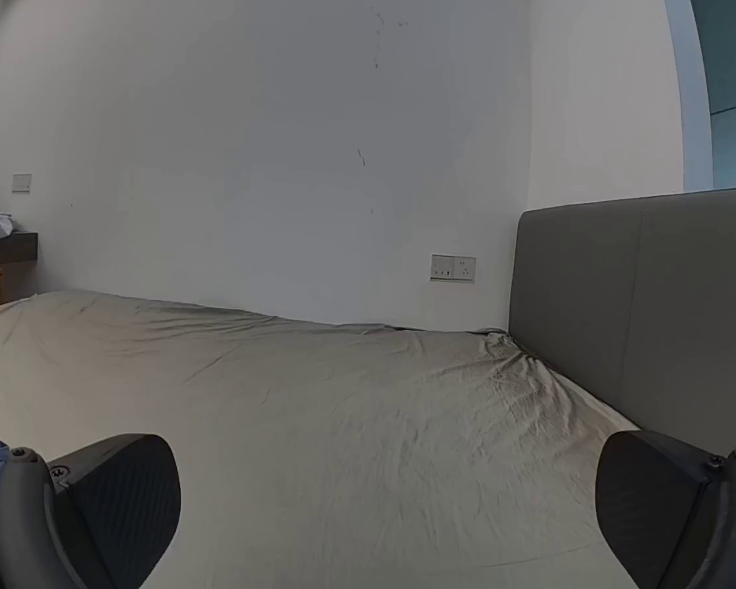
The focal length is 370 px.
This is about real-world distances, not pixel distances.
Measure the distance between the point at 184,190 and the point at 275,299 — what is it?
0.587 metres

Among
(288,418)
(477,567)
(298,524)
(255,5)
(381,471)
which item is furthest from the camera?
(255,5)

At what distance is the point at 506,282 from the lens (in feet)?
4.718

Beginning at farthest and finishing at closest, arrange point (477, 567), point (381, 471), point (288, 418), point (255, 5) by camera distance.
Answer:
point (255, 5) > point (288, 418) > point (381, 471) > point (477, 567)

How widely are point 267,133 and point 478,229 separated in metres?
0.921

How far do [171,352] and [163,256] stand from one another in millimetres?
660

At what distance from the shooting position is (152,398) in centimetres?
68.4

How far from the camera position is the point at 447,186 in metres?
1.382

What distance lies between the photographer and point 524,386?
36.30 inches

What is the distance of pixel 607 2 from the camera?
2.351ft

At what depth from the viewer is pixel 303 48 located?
1291 millimetres

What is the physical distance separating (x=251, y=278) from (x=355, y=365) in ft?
2.100

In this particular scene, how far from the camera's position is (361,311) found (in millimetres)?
1464

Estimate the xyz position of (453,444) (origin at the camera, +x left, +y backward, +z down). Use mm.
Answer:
(-155, -652, 281)

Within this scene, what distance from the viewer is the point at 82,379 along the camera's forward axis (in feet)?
2.230

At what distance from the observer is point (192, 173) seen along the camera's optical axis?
1.374 metres

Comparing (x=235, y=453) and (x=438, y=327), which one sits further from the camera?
(x=438, y=327)

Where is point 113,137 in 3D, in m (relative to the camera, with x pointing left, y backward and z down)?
(1.173, -1.341, -0.670)

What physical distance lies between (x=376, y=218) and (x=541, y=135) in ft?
2.403

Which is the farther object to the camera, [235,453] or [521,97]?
[521,97]

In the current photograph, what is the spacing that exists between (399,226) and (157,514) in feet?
4.538

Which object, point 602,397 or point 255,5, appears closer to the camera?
point 602,397

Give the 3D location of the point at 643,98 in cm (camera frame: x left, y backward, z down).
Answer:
(-68.1, -66.5, -47.1)
